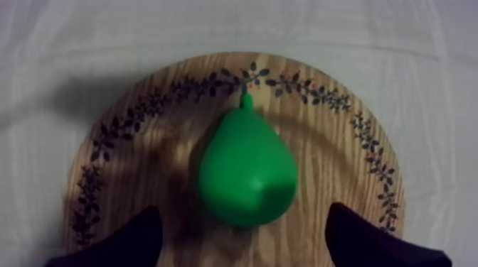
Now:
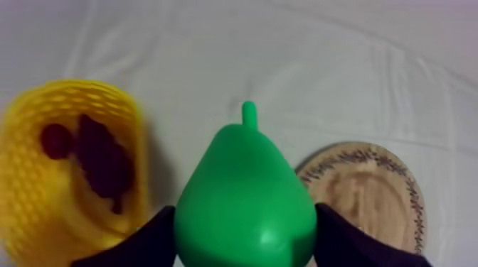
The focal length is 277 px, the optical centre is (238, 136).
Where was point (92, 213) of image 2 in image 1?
out of view
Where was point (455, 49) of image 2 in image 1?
out of view
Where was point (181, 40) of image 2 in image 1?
out of view
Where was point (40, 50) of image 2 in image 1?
out of view
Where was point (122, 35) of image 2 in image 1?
out of view
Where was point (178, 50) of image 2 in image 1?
out of view
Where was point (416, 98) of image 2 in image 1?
out of view
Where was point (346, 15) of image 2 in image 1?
out of view
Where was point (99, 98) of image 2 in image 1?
out of view
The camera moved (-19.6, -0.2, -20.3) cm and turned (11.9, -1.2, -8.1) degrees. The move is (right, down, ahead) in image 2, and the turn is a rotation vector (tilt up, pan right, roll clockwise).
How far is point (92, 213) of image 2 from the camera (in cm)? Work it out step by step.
Same point in image 1: out of view, so can't triangulate
Depth by eye: about 34.5 cm
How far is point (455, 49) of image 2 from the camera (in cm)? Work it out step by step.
Same point in image 1: out of view, so can't triangulate
Depth by eye: about 54.8 cm
